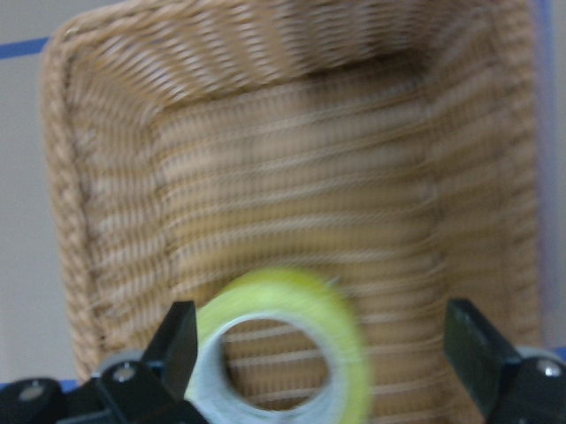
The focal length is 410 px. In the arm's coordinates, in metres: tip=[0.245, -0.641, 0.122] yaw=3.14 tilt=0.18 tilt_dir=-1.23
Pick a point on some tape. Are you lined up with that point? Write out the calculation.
Tape: pixel (294, 296)
Spot straight below the gripper: (322, 265)
Offset right in the picture ≈ -0.015 m
Offset up in the picture ≈ -0.010 m
Picture right, in the arm's axes = (cos(yaw), sin(yaw)) = (cos(3.14), sin(3.14)) = (-1.000, 0.002)
Picture up, in the arm's axes = (-sin(yaw), cos(yaw)) = (-0.002, -1.000)
Move = offset right × picture right + offset up × picture up = -0.015 × (-1.000, 0.002) + (-0.010) × (-0.002, -1.000) = (0.015, 0.010) m
Goal = tip + move = (0.245, -0.641) + (0.015, 0.010) = (0.260, -0.631) m
Distance to move = √(0.015² + 0.010²) = 0.018 m
Lined up (within 0.02 m)? 0.018 < 0.02, so yes
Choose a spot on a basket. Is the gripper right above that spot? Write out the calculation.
Basket: pixel (348, 140)
Spot straight below the gripper: (322, 265)
Offset right in the picture ≈ 0.017 m
Offset up in the picture ≈ 0.078 m
Picture right, in the arm's axes = (cos(yaw), sin(yaw)) = (cos(3.14), sin(3.14)) = (-1.000, 0.002)
Picture up, in the arm's axes = (-sin(yaw), cos(yaw)) = (-0.002, -1.000)
Move = offset right × picture right + offset up × picture up = 0.017 × (-1.000, 0.002) + 0.078 × (-0.002, -1.000) = (-0.017, -0.078) m
Goal = tip + move = (0.245, -0.641) + (-0.017, -0.078) = (0.228, -0.719) m
Distance to move = √((-0.017)² + (-0.078)²) = 0.080 m
Lined up (within 0.02 m)? 0.080 ≥ 0.02, so no
